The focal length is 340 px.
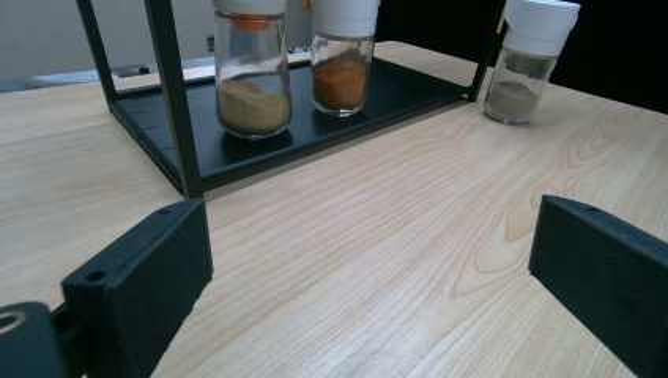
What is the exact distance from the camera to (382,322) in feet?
0.581

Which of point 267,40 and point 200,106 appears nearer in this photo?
point 267,40

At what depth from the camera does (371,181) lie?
0.946 ft

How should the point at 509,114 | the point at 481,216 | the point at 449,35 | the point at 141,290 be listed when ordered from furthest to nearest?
1. the point at 449,35
2. the point at 509,114
3. the point at 481,216
4. the point at 141,290

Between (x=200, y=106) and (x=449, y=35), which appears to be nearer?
(x=200, y=106)

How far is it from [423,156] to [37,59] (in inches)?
58.96

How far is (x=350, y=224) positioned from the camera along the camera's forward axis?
9.49 inches

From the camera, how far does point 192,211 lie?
0.082 meters

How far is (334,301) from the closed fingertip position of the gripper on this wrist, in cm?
9.2

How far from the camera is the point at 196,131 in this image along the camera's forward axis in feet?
1.029

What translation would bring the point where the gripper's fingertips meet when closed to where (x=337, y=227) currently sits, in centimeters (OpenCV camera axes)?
(-0.7, 2.0, 12.4)

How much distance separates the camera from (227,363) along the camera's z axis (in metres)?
0.154

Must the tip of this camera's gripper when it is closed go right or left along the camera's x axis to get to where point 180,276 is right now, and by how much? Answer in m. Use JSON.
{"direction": "left", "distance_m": 0.045}

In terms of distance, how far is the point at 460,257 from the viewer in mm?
221

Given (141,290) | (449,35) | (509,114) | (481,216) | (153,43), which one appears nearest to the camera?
(141,290)

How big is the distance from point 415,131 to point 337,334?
26.5 centimetres

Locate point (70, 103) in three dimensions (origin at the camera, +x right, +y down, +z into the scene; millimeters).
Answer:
(-295, -96, 380)

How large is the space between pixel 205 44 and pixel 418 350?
1.700 metres

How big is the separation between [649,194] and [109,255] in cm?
40.6

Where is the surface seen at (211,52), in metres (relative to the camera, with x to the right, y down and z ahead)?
(-0.571, -0.643, 1.606)

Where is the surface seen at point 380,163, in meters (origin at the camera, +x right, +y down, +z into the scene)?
(0.044, -0.024, 0.317)

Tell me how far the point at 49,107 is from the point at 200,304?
1.106 ft

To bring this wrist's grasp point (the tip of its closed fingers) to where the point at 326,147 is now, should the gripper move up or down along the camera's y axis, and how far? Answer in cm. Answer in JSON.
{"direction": "up", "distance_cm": 4.6}

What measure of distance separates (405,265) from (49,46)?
5.096 feet

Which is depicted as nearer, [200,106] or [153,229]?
[153,229]

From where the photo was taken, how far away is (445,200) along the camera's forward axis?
10.73 inches

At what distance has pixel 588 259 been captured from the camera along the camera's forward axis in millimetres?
78
